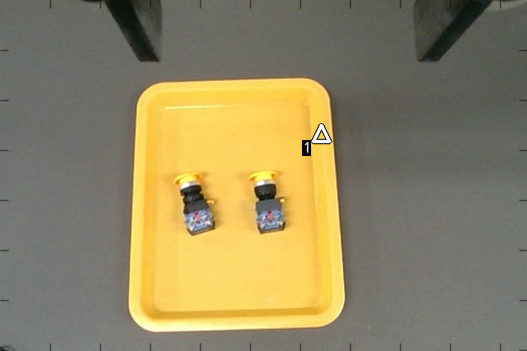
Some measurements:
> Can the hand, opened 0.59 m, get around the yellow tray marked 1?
Yes
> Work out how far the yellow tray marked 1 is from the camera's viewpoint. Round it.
Approximately 0.59 m
